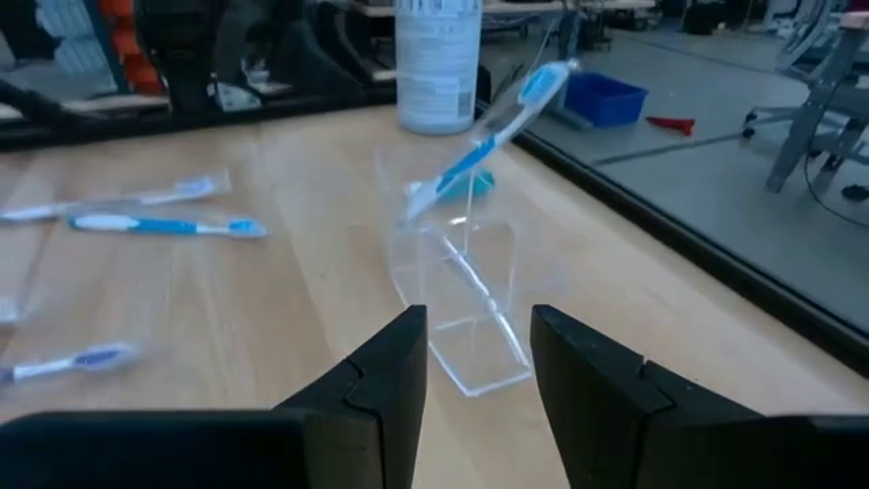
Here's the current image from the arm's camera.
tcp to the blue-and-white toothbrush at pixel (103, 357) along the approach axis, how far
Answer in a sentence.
The fingertips would draw even with the blue-and-white toothbrush at pixel (103, 357) after a forward move of 12 cm.
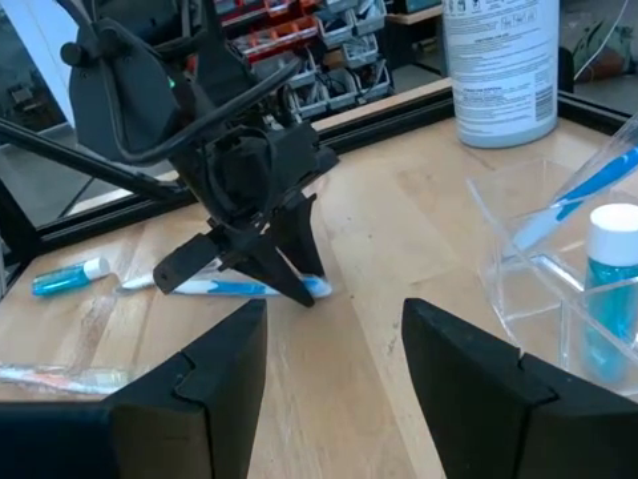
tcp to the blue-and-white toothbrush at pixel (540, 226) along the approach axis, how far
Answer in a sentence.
The fingertips would draw even with the blue-and-white toothbrush at pixel (540, 226) after a forward move of 14 cm.
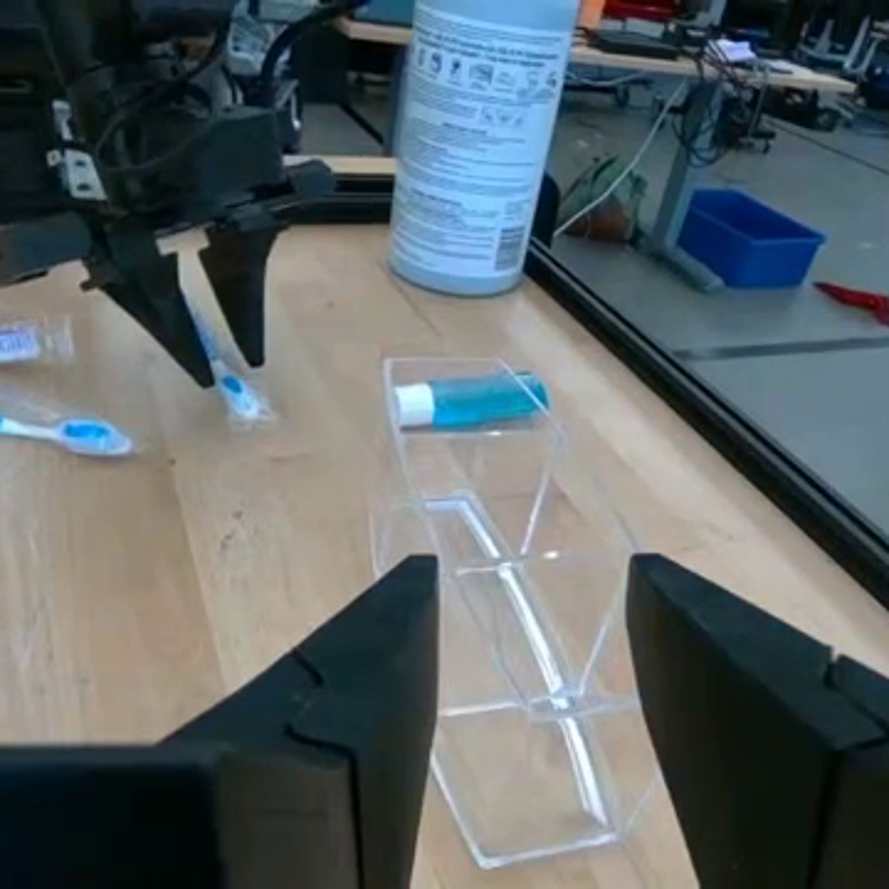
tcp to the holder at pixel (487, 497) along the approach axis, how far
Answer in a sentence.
The fingertips would draw even with the holder after a forward move of 27 cm.
